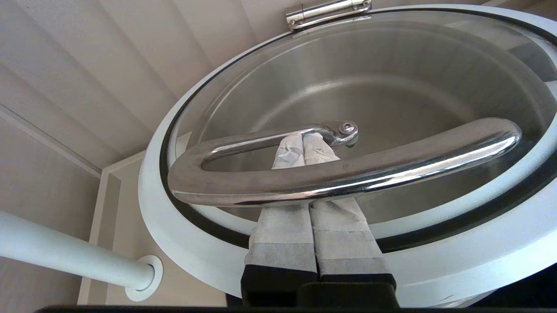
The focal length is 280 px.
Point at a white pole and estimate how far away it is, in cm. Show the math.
Position in the image: (35, 244)
Opposite edges: (67, 272), (78, 239)
Size in the image = √((78 − 67)² + (272 − 239)²) = 35 px
Actual size ≈ 3.3 cm
Depth = focal length × actual size / size in the image = 280 × 3.3 / 35 = 26.4 cm
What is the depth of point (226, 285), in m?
0.127
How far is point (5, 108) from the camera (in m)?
0.413
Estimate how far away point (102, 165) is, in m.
0.528
